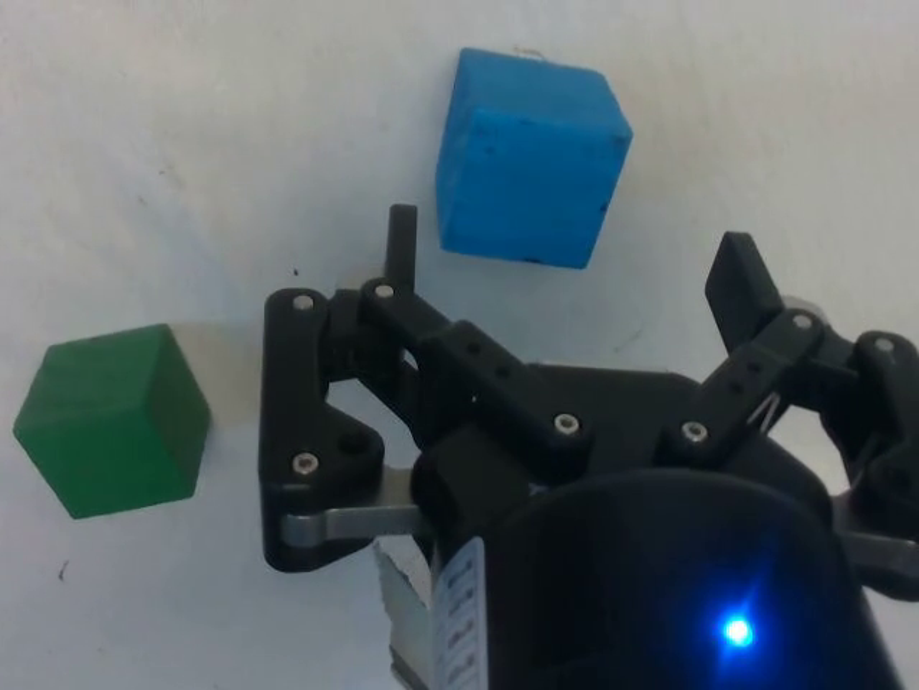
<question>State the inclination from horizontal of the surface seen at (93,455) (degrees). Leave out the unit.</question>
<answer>1</answer>
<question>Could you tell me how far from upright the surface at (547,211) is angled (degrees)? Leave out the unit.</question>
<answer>88</answer>
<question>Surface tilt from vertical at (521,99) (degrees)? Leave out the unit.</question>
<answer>1</answer>
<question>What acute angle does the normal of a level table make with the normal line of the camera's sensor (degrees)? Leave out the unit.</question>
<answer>38</answer>
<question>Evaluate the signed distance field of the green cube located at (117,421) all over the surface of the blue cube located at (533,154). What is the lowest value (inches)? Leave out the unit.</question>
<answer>4.8</answer>
